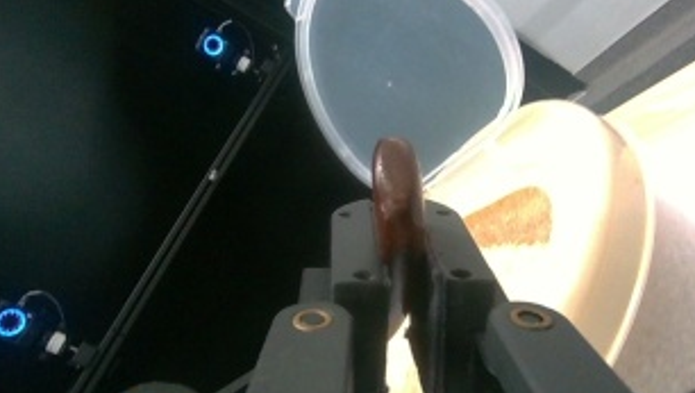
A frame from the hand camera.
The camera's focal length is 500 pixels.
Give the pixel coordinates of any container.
column 568, row 223

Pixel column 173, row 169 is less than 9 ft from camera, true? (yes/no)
yes

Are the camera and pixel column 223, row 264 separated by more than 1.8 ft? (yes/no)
yes

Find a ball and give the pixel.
I don't see any ball in this image.

